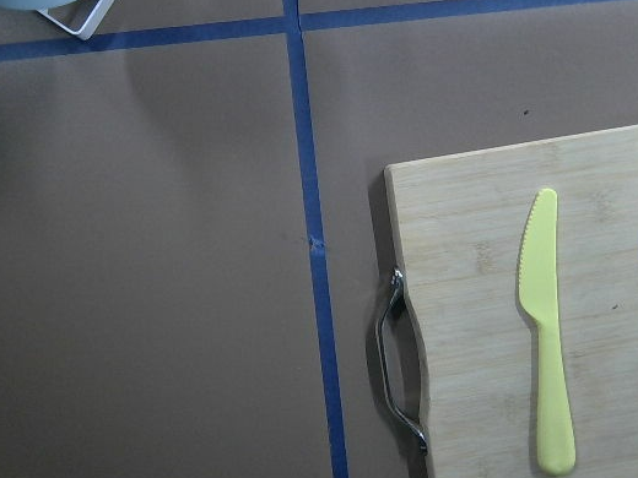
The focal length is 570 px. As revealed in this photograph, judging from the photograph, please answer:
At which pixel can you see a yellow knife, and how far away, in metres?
(546, 342), 0.352 metres

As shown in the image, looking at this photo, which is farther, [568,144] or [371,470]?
[371,470]

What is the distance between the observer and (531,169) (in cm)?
34.3

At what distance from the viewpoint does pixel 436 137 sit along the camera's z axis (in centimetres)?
35.1

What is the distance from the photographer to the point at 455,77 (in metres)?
0.348

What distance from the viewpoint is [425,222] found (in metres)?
0.342

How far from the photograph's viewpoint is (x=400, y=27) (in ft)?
1.127

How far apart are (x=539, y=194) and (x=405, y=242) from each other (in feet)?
0.278

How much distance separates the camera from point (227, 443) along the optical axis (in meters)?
0.357

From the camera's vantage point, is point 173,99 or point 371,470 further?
point 371,470

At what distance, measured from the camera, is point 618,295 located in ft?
1.159

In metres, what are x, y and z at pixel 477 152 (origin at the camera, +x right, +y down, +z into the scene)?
(0.094, -0.051, 0.341)

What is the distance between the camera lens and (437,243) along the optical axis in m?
0.343

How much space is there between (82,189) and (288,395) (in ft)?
0.584

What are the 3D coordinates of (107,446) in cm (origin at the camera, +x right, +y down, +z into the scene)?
(-13.1, 12.8, 35.1)

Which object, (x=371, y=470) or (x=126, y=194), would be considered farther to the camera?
(x=371, y=470)

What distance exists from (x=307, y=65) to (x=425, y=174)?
0.316 ft

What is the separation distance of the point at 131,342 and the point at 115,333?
11 millimetres
